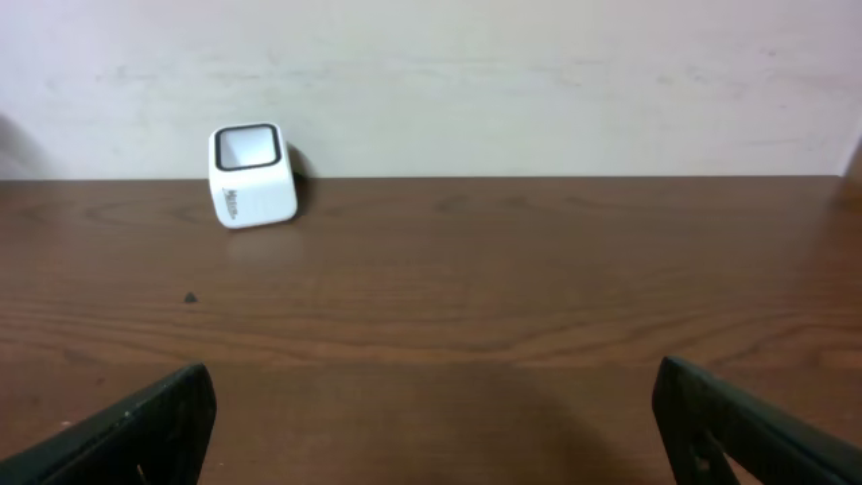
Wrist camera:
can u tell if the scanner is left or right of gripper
Left
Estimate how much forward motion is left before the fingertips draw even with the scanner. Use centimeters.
38.2cm
